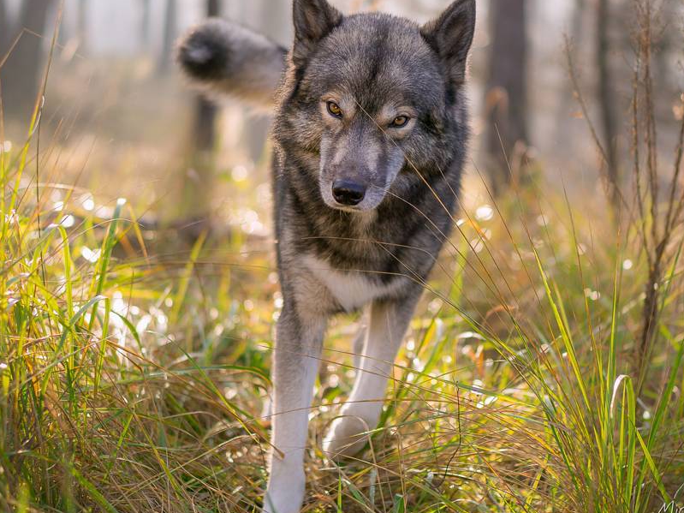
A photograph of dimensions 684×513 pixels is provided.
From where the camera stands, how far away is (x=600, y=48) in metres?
8.16

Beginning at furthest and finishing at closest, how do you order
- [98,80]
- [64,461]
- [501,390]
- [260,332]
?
[98,80]
[260,332]
[501,390]
[64,461]

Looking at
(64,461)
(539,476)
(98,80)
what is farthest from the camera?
(98,80)

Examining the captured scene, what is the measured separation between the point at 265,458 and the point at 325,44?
1792 millimetres

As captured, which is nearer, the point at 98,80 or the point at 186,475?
the point at 186,475

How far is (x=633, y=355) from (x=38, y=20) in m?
18.0

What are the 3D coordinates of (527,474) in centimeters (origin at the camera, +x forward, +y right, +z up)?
(228, 65, -77)

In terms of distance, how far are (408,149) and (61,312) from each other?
4.71 feet

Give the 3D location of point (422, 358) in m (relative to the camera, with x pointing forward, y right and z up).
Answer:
(3.33, 0.41, -0.52)

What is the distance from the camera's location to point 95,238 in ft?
13.8

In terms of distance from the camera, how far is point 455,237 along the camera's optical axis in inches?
181

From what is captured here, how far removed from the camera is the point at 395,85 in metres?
2.67

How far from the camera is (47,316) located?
2.21m

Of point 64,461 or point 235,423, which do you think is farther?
point 235,423

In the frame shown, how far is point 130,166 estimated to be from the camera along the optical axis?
703 centimetres

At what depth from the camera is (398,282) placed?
2.84 meters

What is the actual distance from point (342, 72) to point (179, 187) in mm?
4154

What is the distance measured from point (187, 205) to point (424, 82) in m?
4.21

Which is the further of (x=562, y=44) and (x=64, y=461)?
(x=562, y=44)

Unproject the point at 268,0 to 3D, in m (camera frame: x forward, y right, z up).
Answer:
(29.83, -3.30, 11.56)

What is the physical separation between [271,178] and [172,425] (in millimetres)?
1682

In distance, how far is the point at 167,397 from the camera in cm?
283

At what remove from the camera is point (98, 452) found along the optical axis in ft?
6.78
